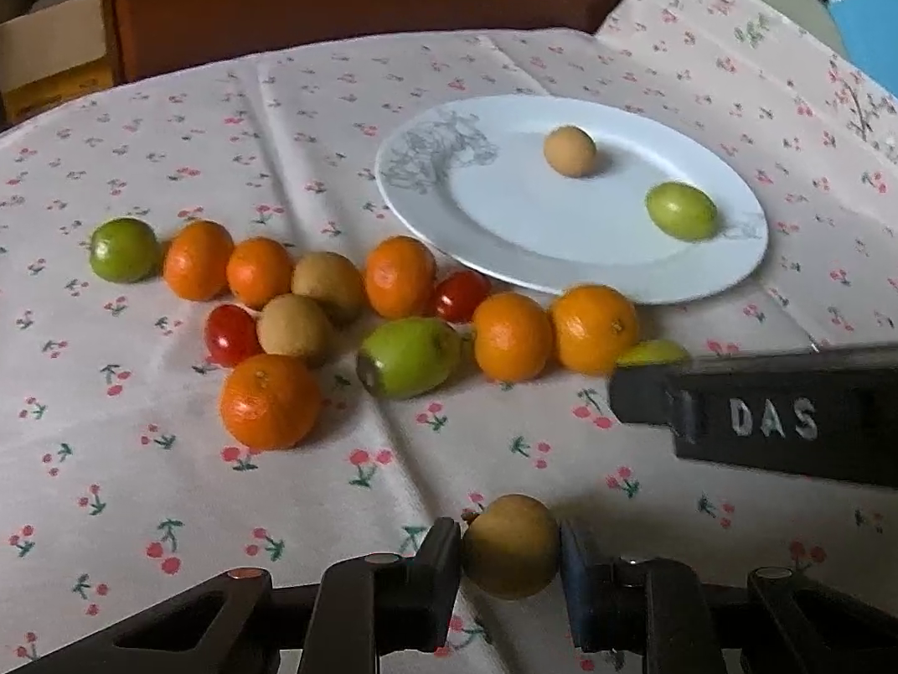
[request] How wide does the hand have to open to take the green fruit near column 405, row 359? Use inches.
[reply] It measures about 1.3 inches.
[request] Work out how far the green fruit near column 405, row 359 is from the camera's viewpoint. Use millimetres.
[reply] The depth is 200 millimetres.
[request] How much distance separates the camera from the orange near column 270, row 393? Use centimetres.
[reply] Depth: 18.1 centimetres.
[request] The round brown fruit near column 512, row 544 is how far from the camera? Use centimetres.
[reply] Around 13.9 centimetres.
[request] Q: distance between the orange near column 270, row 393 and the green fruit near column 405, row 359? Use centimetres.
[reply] I'd say 4.5 centimetres.
